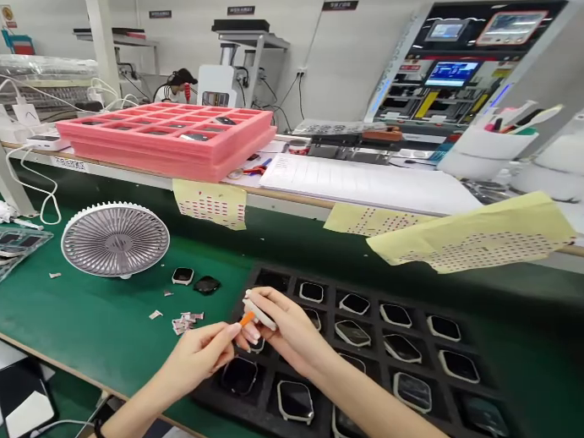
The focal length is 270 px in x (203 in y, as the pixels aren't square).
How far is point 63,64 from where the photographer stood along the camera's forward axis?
609mm

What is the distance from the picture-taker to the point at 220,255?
1.961 ft

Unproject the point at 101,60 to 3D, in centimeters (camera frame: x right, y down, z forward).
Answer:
(-51.1, -59.6, 64.2)

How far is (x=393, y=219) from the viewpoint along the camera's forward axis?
1.462 ft

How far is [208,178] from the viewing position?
1.378 ft

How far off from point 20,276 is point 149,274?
9.90 inches

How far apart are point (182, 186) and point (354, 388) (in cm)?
41.6

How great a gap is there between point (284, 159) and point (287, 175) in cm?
10.5

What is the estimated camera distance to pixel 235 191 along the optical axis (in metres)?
0.440

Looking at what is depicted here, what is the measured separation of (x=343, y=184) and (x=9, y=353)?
820 mm

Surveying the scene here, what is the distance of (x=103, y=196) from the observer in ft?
3.275

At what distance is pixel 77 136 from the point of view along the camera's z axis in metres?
0.392

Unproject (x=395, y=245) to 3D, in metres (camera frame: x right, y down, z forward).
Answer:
(0.142, 0.053, 0.471)

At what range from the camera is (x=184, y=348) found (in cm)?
26.1

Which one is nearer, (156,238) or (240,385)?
(240,385)

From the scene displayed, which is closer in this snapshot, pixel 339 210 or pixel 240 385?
pixel 240 385

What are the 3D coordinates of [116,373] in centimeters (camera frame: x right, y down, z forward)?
(-23.1, 28.5, 30.8)

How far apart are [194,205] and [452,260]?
40.3cm

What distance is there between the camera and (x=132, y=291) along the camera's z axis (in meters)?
0.432

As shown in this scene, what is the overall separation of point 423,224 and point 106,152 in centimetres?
52.1
